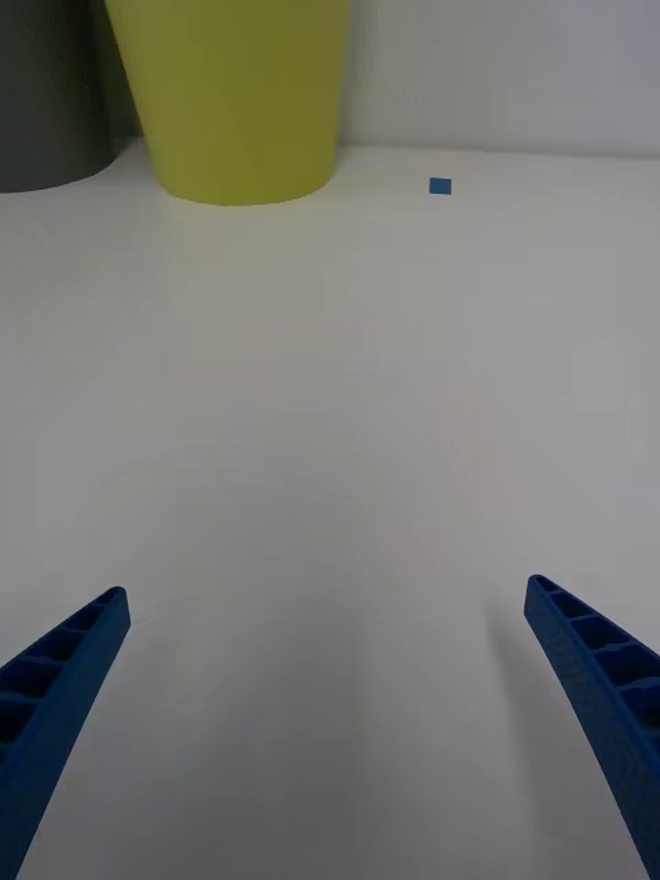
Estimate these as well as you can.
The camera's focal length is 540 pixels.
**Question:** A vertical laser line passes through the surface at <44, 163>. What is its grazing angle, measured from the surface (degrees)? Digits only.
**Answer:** 8

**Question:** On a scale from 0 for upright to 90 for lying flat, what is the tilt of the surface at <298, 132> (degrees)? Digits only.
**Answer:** 6

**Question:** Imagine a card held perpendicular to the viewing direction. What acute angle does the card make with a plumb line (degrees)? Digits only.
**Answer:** 44

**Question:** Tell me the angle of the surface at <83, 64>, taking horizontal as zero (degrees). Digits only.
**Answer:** 82

